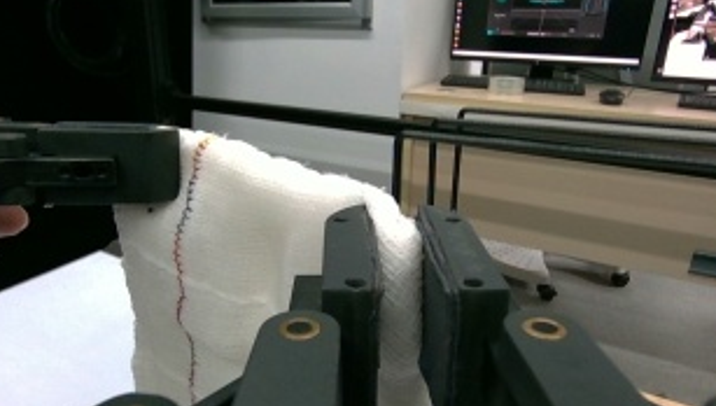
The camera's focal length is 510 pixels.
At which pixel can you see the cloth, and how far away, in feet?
(253, 250), 0.5 ft
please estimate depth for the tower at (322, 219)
I can't spot any tower.
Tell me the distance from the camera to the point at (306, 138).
Approximately 5.6 ft.
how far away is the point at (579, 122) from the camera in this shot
Approximately 4.2 ft.
